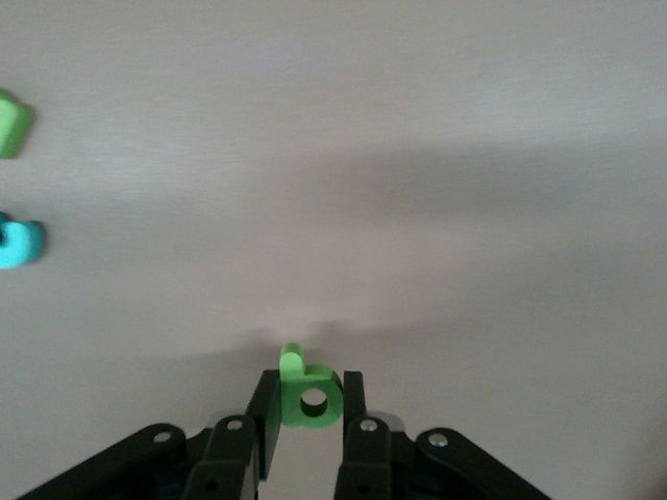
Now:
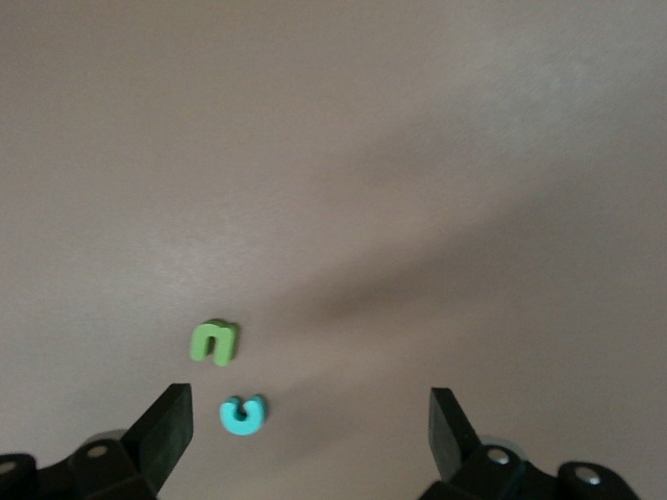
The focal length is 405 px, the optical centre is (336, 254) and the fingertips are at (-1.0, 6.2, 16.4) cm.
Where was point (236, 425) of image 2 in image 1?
out of view
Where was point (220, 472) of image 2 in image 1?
out of view
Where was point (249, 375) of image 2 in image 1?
[29, 189]
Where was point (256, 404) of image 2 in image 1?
[26, 231]
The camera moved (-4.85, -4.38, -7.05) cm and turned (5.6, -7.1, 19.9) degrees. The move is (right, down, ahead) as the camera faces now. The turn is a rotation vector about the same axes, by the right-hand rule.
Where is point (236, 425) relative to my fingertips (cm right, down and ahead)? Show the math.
Same point in image 1: out of view, so can't triangulate
Depth by eye ≈ 24.1 cm
Right of the camera = (x − centre x) × depth / focal length = (236 − 336) × 24.1 / 405 = -6.0 cm
Down from the camera = (y − centre y) × depth / focal length = (425 − 254) × 24.1 / 405 = 10.2 cm
From the fingertips = (right, down, depth) − fingertips = (-6.0, 10.2, 24.1) − (-1.0, 6.2, 16.4) = (-5.0, 4.0, 7.7) cm
Between the fingers? no
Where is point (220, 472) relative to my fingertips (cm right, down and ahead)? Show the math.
Same point in image 1: out of view, so can't triangulate
Depth by eye ≈ 25.3 cm
Right of the camera ≈ -7.3 cm
Down from the camera ≈ 13.8 cm
From the fingertips = (right, down, depth) − fingertips = (-7.3, 13.8, 25.3) − (-1.0, 6.2, 16.4) = (-6.3, 7.6, 8.9) cm
Between the fingers? no
